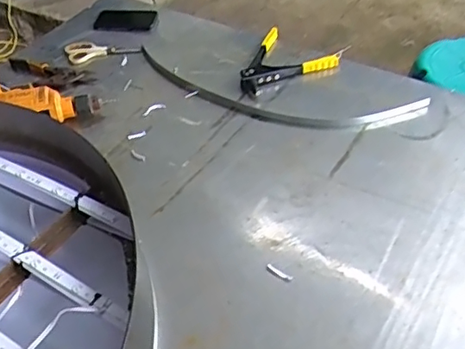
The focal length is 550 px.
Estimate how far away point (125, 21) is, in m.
1.507
